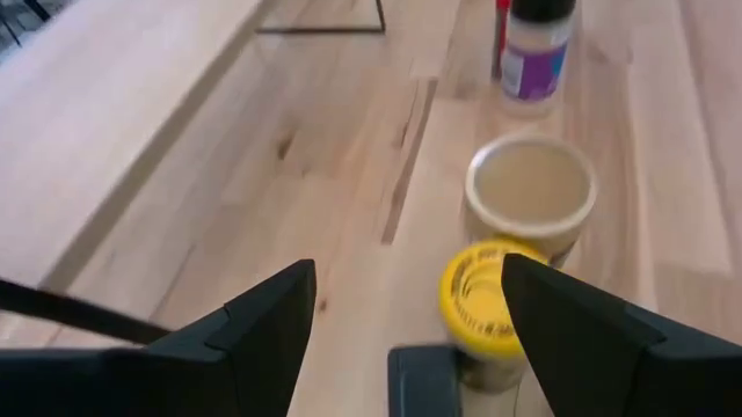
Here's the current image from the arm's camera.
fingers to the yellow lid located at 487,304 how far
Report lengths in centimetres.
Close to 5.6 cm.
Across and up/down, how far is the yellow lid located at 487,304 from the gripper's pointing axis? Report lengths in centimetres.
You'd move 3.5 cm to the right and 3.0 cm down.
